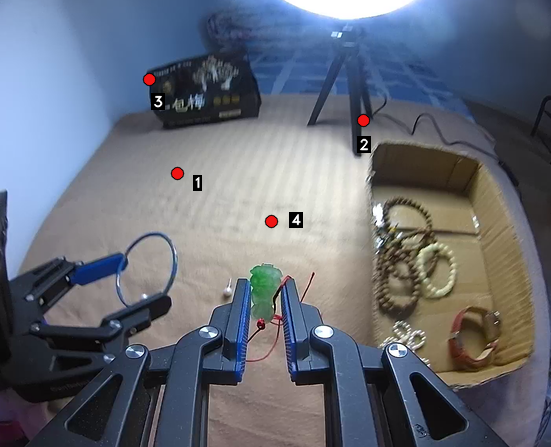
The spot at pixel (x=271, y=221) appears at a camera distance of 29.6 centimetres.
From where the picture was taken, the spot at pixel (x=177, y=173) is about 38.7 centimetres away.
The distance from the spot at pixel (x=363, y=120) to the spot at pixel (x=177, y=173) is 36.1 centimetres.
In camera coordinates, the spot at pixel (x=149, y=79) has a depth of 40.9 centimetres.
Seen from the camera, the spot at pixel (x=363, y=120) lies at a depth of 41.9 centimetres.
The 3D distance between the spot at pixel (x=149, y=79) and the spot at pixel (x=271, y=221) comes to 43.1 centimetres.
